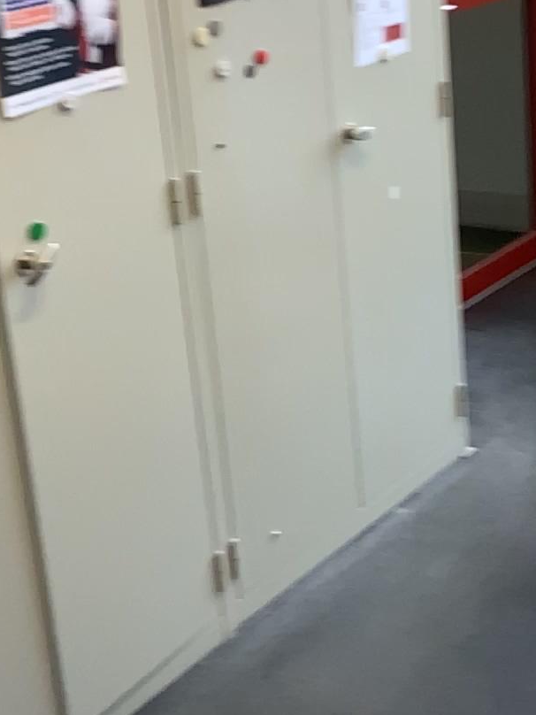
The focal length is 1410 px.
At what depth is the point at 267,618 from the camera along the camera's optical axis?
3.05m

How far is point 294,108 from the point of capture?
3.01 meters

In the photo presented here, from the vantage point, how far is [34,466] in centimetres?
248

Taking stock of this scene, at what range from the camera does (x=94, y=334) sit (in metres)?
2.58

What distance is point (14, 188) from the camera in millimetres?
2356

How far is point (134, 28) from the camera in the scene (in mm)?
2563

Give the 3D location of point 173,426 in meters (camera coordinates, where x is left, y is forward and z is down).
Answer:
(0.19, 2.83, 0.14)

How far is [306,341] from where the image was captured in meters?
3.19

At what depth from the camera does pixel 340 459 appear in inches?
132

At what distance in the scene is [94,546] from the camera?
266 centimetres
